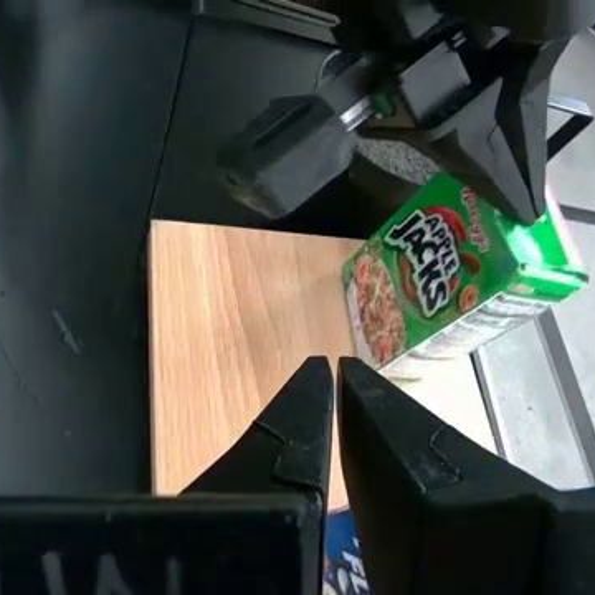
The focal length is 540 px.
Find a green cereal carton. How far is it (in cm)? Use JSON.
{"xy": [458, 271], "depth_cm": 24.9}
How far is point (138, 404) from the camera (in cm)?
29.9
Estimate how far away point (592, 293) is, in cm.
187.3
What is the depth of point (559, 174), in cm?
215.3
